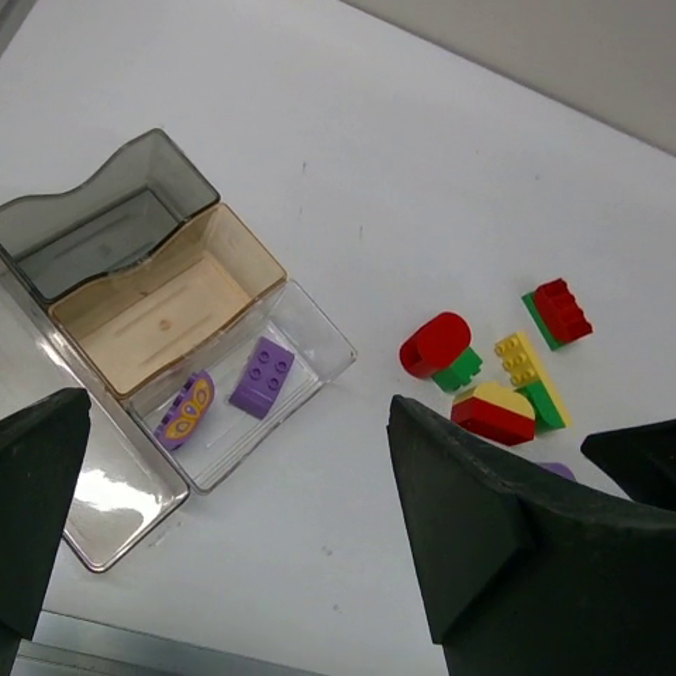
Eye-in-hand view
> Relative to the gripper, how far over to the left or right is the purple lego located at column 268, row 366?
right 1.3 centimeters
> How far must the end effector move forward until its tips are level with the purple lego located at column 268, row 366?
18.3 centimeters
